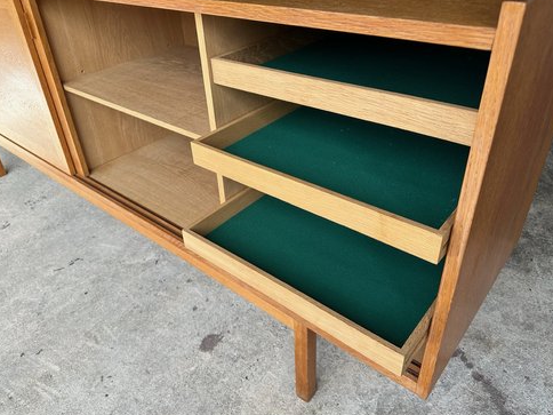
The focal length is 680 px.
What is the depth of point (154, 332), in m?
1.517
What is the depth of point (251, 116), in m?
1.267
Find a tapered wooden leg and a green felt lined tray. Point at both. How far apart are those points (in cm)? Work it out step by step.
Tapered wooden leg: at (305, 361), depth ≈ 125.4 cm
Green felt lined tray: at (362, 162), depth ≈ 117.9 cm
Gap across the image ≈ 37.5 cm
Depth gap = 125.4 − 117.9 = 7.5 cm
Total distance = √(gap across the image² + depth gap²) = √(37.5² + 7.5²) = 38.2 cm
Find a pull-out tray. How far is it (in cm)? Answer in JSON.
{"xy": [365, 79], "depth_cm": 112.5}
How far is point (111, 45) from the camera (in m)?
1.660
